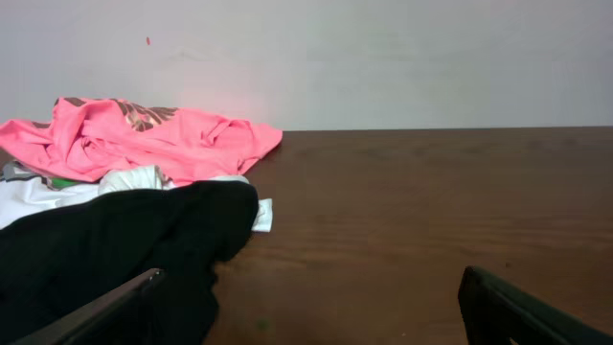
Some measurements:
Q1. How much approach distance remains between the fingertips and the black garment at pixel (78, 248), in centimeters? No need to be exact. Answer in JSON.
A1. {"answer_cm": 13}

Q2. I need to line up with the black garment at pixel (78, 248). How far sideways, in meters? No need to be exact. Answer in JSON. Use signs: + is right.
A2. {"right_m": -0.19}

